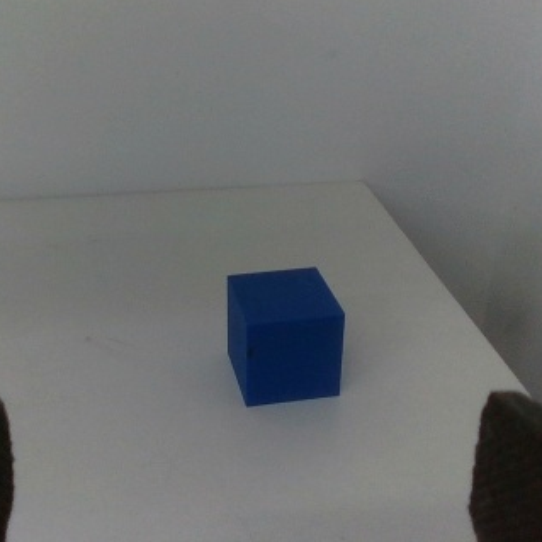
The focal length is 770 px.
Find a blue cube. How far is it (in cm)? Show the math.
Pixel: (286, 315)
Endpoints: (281, 270), (291, 400)
Size in pixels = √((291 - 281)² + (400 - 270)²) = 130 px
True size ≈ 6.9 cm
Distance from the camera = focal length × true size / size in pixels = 770 × 6.9 / 130 = 40.9 cm
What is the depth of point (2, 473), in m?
0.112
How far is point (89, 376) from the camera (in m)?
0.426
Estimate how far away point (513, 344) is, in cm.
69.5
